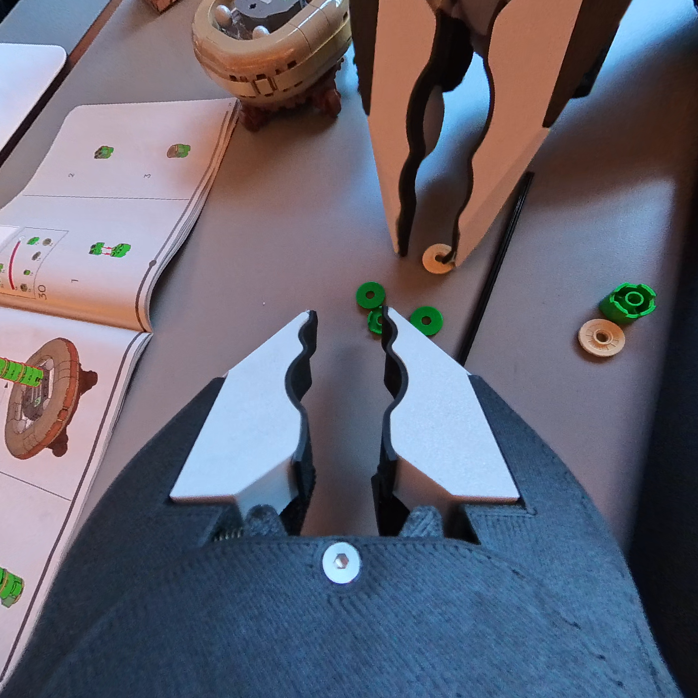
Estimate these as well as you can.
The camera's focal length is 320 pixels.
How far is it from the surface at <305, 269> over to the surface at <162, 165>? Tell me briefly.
~155 millimetres

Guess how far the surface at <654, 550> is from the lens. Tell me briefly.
Close to 111 millimetres.

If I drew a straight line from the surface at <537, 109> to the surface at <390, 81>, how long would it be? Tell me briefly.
Approximately 59 millimetres.

